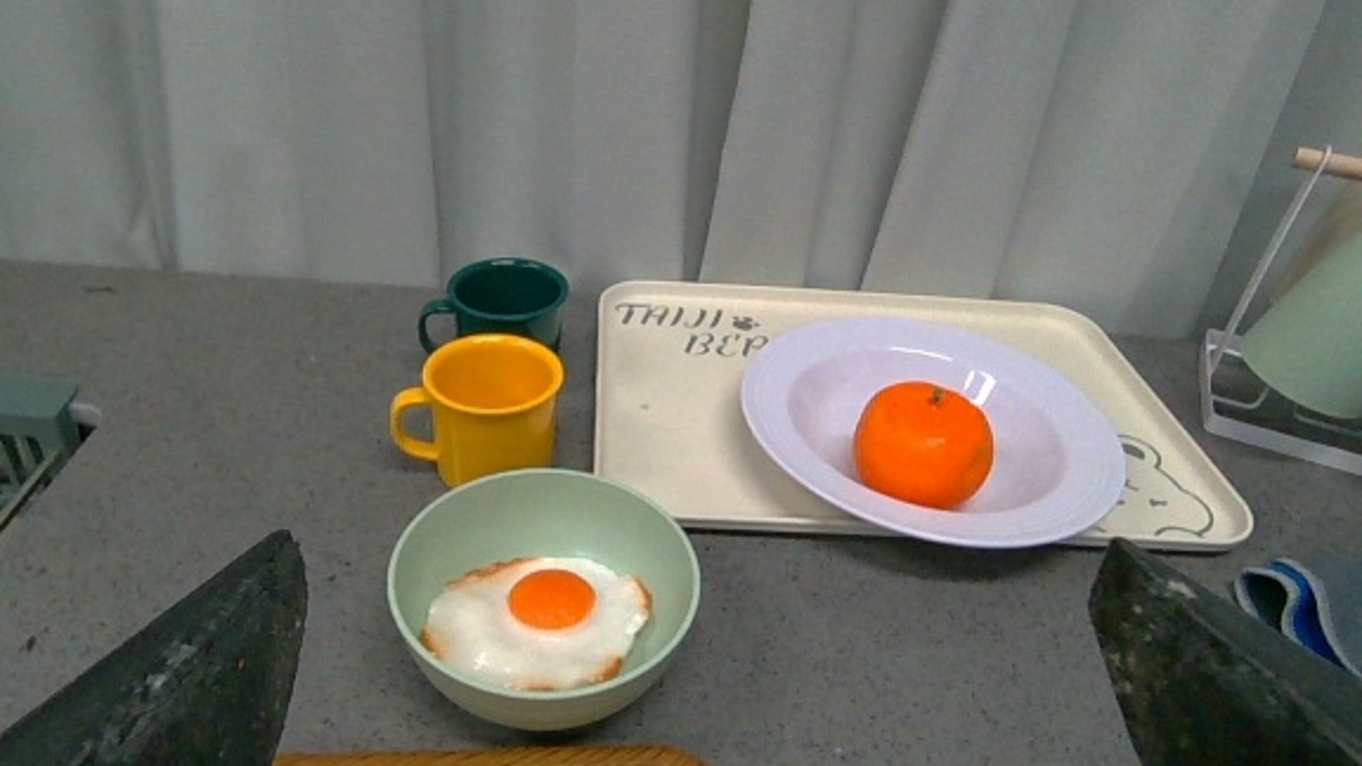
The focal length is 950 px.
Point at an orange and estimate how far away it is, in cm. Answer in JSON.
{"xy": [923, 440], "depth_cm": 51.1}
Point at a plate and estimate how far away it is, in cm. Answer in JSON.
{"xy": [1055, 481], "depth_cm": 55.1}
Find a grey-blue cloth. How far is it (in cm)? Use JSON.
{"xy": [1311, 604], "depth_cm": 46.8}
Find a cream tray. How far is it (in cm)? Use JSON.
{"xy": [677, 440], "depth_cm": 58.7}
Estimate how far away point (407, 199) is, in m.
0.699
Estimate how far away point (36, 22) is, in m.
0.631
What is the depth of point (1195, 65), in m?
0.611
